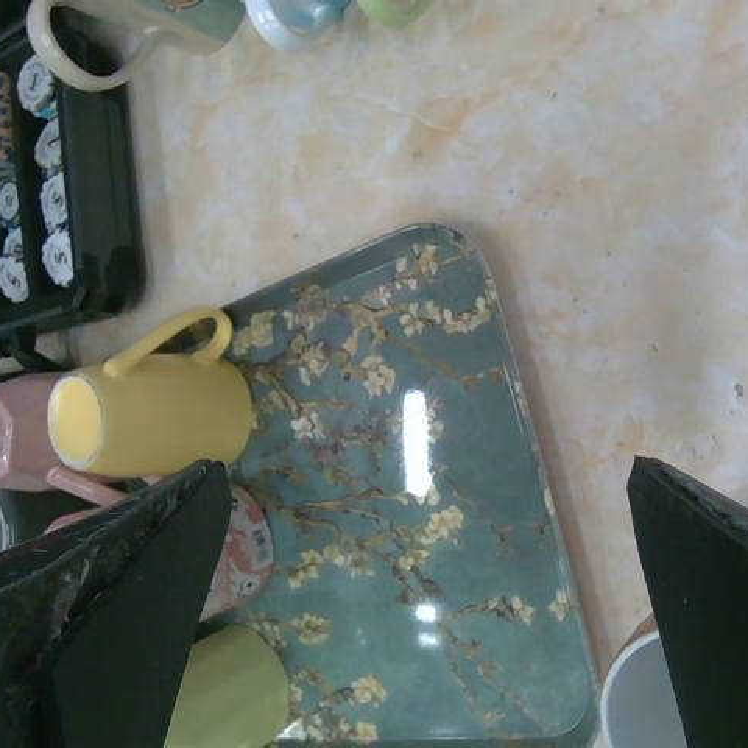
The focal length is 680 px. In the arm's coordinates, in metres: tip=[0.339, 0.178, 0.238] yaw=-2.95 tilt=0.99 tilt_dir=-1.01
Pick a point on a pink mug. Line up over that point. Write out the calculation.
Pink mug: at (7, 451)
Going straight down, the gripper lands at: (643, 428)
Gap right in the picture ≈ -0.359 m
Gap up in the picture ≈ -0.018 m
Picture right, in the arm's axes = (cos(yaw), sin(yaw)) = (cos(-2.95), sin(-2.95)) = (-0.982, -0.190)
Picture up, in the arm's axes = (-sin(yaw), cos(yaw)) = (0.190, -0.982)
Move = gap right * picture right + gap up * picture up = -0.359 * (-0.982, -0.190) + (-0.018) * (0.190, -0.982) = (0.349, 0.086) m
New position = tip + move = (0.339, 0.178) + (0.349, 0.086) = (0.688, 0.264) m
Distance to move = sqrt(0.349^2 + 0.086^2) = 0.359 m
Lined up to begin with (within 0.02 m)? 0.359 >= 0.02, so no
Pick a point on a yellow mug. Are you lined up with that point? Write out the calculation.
Yellow mug: at (150, 412)
Going straight down, the gripper lands at: (643, 428)
Gap right in the picture ≈ -0.267 m
Gap up in the picture ≈ 0.007 m
Picture right, in the arm's axes = (cos(yaw), sin(yaw)) = (cos(-2.95), sin(-2.95)) = (-0.982, -0.190)
Picture up, in the arm's axes = (-sin(yaw), cos(yaw)) = (0.190, -0.982)
Move = gap right * picture right + gap up * picture up = -0.267 * (-0.982, -0.190) + 0.007 * (0.190, -0.982) = (0.264, 0.044) m
New position = tip + move = (0.339, 0.178) + (0.264, 0.044) = (0.603, 0.222) m
Distance to move = sqrt(0.264^2 + 0.044^2) = 0.268 m
Lined up (within 0.02 m)? 0.268 >= 0.02, so no
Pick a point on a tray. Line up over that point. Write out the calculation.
Tray: at (415, 608)
Going straight down, the gripper lands at: (643, 428)
Gap right in the picture ≈ -0.135 m
Gap up in the picture ≈ -0.111 m
Picture right, in the arm's axes = (cos(yaw), sin(yaw)) = (cos(-2.95), sin(-2.95)) = (-0.982, -0.190)
Picture up, in the arm's axes = (-sin(yaw), cos(yaw)) = (0.190, -0.982)
Move = gap right * picture right + gap up * picture up = -0.135 * (-0.982, -0.190) + (-0.111) * (0.190, -0.982) = (0.111, 0.135) m
New position = tip + move = (0.339, 0.178) + (0.111, 0.135) = (0.450, 0.313) m
Distance to move = sqrt(0.111^2 + 0.135^2) = 0.175 m
Lined up to begin with (within 0.02 m)? 0.175 >= 0.02, so no
